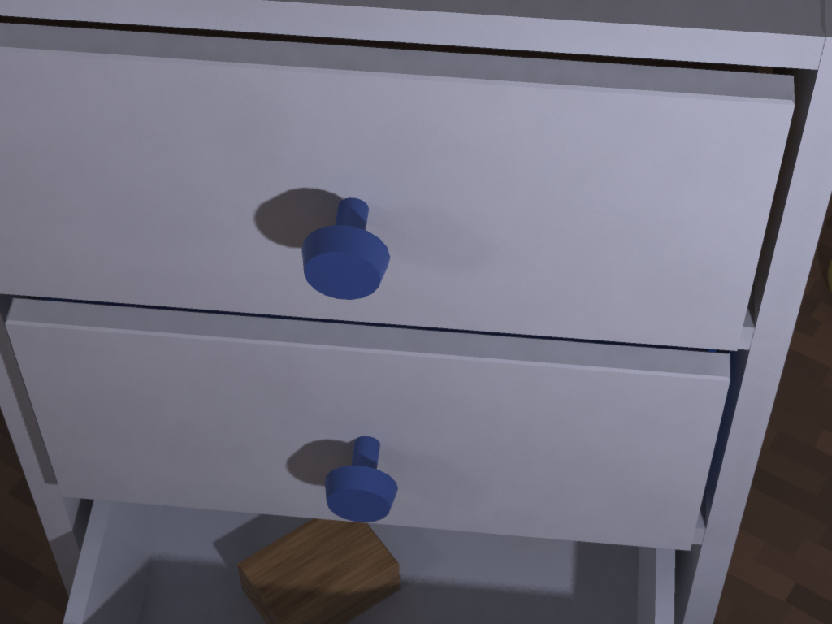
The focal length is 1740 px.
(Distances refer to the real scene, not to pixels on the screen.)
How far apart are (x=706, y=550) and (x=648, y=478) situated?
0.078 meters

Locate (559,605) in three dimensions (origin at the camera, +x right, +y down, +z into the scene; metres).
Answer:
(0.070, 0.143, 0.843)

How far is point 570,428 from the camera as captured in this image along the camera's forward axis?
2.111ft

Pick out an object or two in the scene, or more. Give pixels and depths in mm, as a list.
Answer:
- block [320,574]: 824 mm

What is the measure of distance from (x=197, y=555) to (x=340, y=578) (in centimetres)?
8.3

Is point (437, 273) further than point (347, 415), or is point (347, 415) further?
point (347, 415)

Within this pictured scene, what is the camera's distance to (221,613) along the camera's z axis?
843 millimetres

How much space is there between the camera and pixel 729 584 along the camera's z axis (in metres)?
0.867

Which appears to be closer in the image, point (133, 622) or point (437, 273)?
point (437, 273)

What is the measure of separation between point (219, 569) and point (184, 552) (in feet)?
0.067

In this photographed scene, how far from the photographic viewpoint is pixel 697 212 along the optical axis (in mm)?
540

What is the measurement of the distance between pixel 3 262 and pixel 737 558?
436mm

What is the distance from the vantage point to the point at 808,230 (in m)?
0.559

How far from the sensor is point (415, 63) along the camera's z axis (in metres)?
0.509

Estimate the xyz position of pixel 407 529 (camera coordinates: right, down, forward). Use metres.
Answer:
(-0.004, 0.109, 0.870)

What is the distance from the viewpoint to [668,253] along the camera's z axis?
1.828 ft

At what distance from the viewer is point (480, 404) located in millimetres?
637

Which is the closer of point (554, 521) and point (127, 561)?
point (554, 521)
